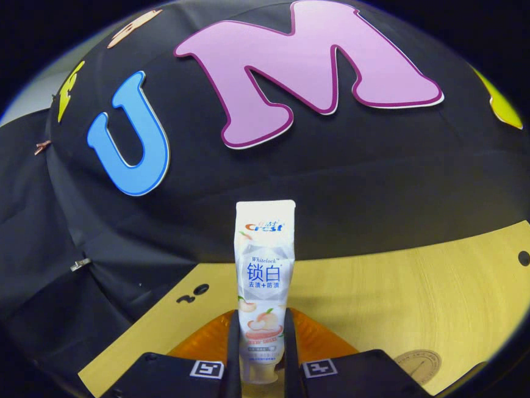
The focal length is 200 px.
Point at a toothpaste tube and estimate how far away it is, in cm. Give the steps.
Position in the image: (265, 217)
Endpoints: (238, 291), (288, 292)
Span in the image = sqrt((288 - 238)^2 + (292 - 291)^2) = 50 px
Real span ≈ 3.1 cm
Distance from the camera = focal length * real span / span in the image = 200 * 3.1 / 50 = 12.4 cm
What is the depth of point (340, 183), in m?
0.296
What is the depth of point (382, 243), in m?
0.348
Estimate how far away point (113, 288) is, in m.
0.679
